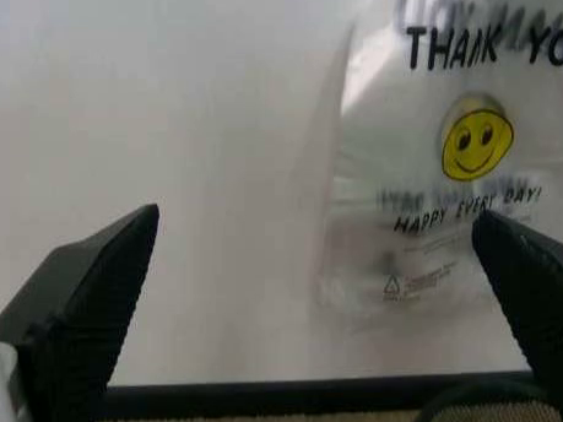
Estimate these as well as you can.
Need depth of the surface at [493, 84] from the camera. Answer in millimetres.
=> 437 millimetres
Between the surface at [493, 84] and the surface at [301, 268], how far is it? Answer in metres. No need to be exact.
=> 0.27 metres
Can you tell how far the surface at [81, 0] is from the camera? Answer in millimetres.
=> 382 millimetres
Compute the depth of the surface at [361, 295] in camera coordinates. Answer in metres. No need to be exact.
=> 0.47 metres
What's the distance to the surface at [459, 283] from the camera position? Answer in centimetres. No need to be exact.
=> 51 centimetres
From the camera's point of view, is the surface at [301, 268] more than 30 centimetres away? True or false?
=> true
